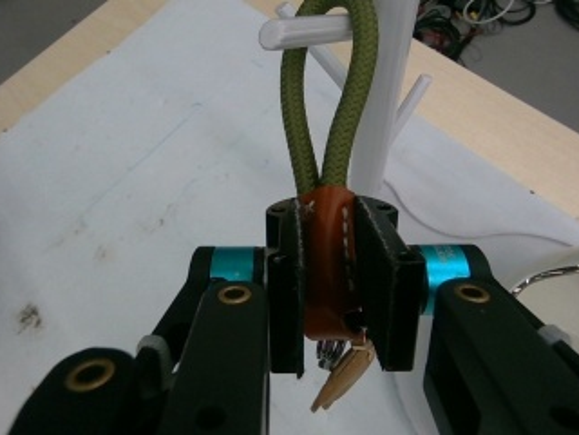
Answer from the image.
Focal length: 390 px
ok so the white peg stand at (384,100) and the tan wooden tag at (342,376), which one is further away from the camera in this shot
the white peg stand
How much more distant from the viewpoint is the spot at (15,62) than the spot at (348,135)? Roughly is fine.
~1196 mm
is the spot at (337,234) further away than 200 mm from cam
no
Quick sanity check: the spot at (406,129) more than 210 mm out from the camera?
yes
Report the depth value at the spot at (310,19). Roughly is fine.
~87 mm
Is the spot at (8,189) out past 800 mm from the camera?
no
